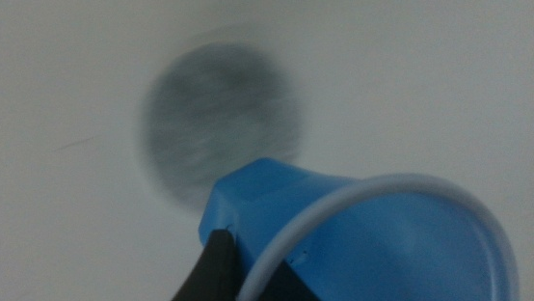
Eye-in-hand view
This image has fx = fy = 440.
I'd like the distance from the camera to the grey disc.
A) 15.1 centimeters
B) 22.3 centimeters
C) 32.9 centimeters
B
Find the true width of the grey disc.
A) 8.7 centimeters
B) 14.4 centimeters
A
